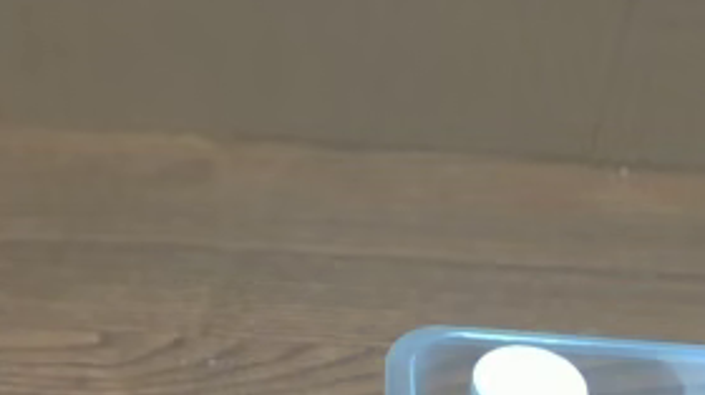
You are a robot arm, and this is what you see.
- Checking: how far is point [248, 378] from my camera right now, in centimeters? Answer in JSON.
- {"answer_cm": 37.0}
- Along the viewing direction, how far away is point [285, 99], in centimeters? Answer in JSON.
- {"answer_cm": 59.6}
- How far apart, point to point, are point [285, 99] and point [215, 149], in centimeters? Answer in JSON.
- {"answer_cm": 6.3}
